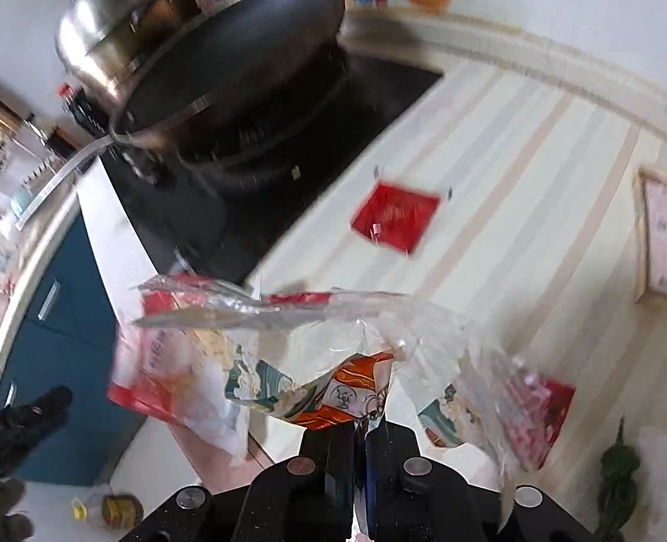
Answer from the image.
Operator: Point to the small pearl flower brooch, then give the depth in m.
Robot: can't see any small pearl flower brooch
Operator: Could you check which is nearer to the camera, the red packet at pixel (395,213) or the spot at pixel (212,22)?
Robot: red packet at pixel (395,213)
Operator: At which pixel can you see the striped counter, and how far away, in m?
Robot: (562,237), 0.225 meters
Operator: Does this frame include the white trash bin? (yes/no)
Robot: no
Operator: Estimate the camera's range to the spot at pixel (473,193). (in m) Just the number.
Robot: 0.273
